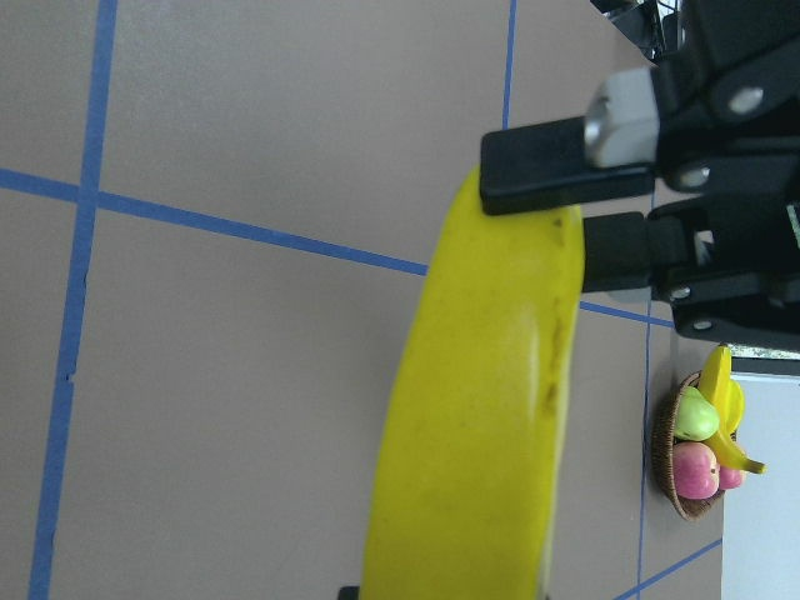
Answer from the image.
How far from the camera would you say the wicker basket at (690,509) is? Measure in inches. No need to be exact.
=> 36
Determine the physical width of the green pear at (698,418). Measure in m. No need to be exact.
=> 0.06
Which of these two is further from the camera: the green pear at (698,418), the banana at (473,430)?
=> green pear
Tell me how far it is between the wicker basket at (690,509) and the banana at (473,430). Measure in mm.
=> 955
